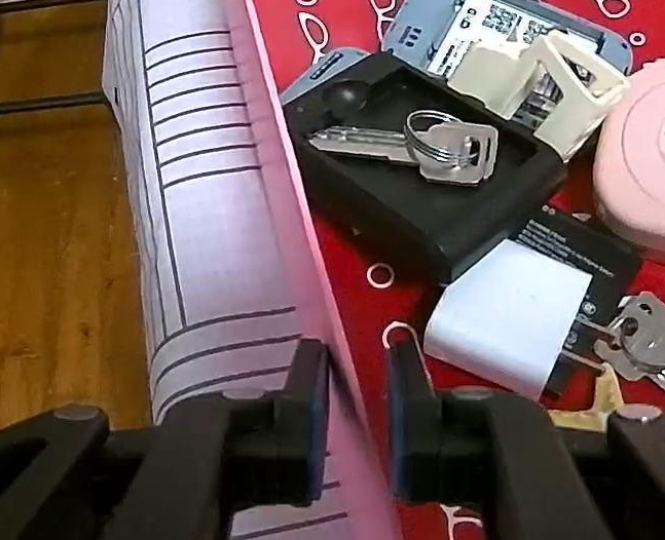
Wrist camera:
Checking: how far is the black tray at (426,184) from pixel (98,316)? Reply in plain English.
~31.5 inches
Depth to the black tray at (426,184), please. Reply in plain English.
Roughly 9.5 inches from the viewpoint.
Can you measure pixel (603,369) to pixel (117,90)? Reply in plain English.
The distance is about 10.0 inches.
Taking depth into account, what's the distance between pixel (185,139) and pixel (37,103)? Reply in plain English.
Roughly 27.8 inches in a straight line.
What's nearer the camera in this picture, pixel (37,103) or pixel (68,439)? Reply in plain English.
Should be pixel (68,439).
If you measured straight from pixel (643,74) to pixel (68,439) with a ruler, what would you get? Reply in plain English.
9.6 inches or so.
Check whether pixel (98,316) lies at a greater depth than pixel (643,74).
yep
